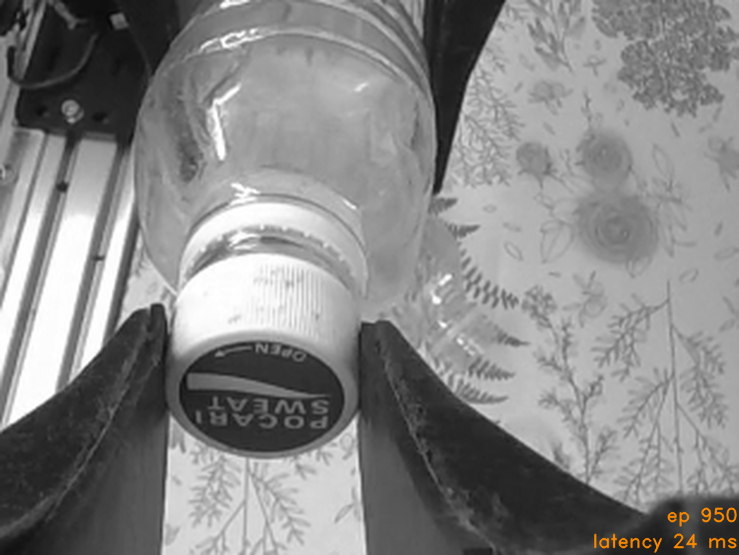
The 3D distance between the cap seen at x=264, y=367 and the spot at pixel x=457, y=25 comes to 124 millimetres.
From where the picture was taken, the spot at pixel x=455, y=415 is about 104 millimetres away.
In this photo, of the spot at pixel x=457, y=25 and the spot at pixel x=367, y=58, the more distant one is the spot at pixel x=457, y=25.
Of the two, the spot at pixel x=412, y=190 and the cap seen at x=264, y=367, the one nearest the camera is the cap seen at x=264, y=367.
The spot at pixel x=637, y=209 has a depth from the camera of 521 millimetres.
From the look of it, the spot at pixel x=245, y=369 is 118 millimetres from the camera.
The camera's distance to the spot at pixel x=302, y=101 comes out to 168 millimetres.
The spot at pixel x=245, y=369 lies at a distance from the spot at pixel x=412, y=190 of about 72 millimetres.
